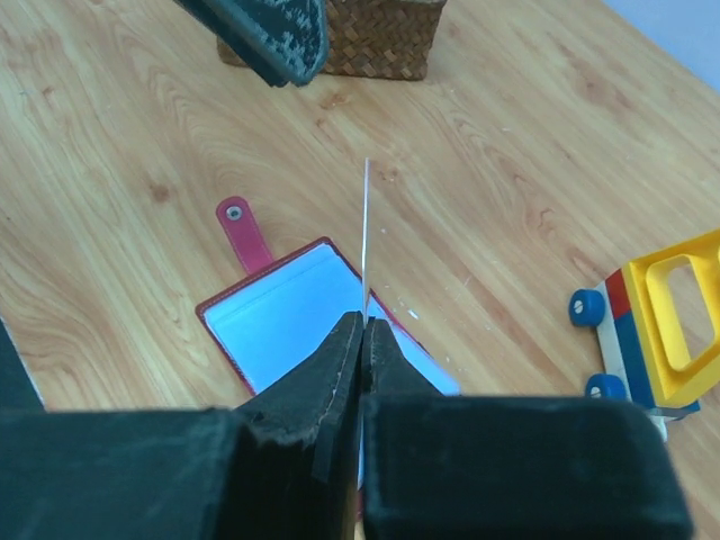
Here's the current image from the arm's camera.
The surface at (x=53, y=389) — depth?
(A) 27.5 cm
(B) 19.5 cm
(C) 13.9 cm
A
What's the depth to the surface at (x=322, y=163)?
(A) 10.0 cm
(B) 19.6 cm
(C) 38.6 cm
C
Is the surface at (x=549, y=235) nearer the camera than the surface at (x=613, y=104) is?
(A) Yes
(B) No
A
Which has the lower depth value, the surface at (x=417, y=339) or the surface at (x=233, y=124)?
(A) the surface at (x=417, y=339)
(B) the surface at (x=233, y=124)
A
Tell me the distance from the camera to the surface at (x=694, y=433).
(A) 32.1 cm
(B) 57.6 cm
A
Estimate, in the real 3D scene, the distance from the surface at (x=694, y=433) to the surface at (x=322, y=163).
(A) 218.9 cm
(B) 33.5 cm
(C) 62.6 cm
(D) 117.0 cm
B
